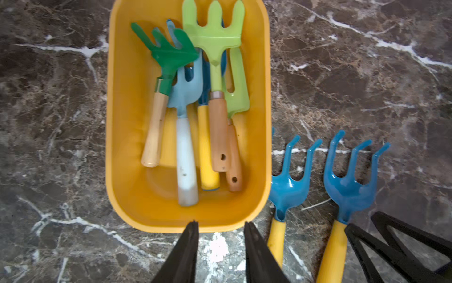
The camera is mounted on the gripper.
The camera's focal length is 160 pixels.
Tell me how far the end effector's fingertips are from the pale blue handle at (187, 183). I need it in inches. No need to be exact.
4 inches

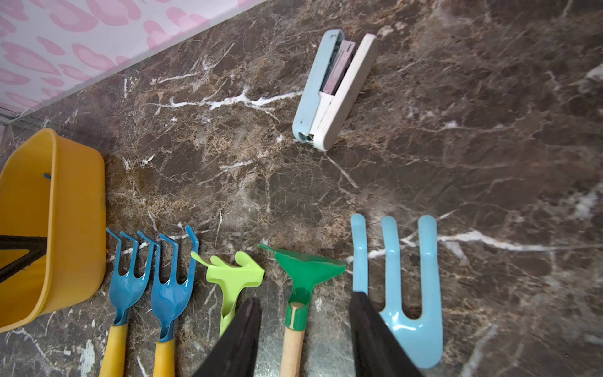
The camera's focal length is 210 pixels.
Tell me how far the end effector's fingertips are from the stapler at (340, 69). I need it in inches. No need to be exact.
7 inches

